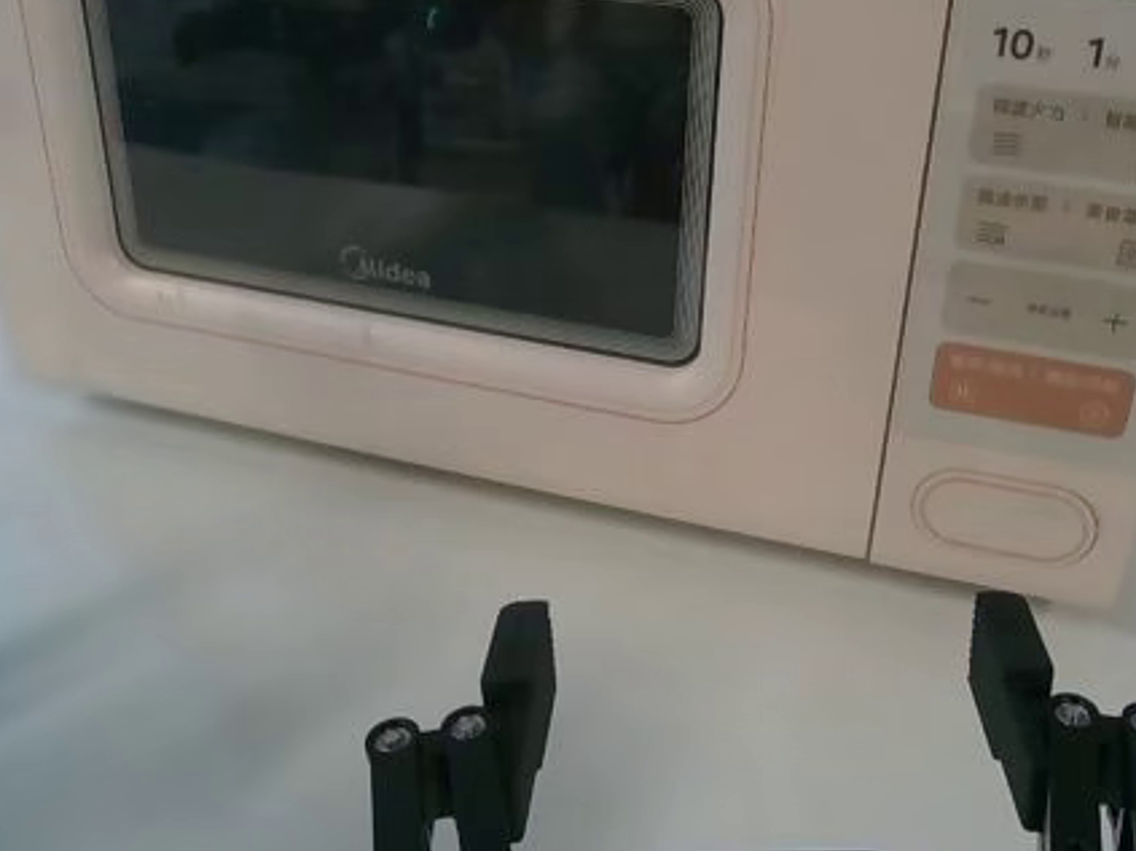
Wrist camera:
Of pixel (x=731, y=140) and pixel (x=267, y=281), pixel (x=731, y=140) is higher.
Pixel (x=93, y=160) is 11.1 centimeters above the table.
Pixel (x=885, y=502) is 4.0 centimeters above the table.
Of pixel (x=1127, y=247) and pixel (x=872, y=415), pixel (x=1127, y=247) is higher.
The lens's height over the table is 23.9 centimeters.
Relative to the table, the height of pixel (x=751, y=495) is 3.0 centimeters.
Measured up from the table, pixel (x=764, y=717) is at 0.0 centimeters.
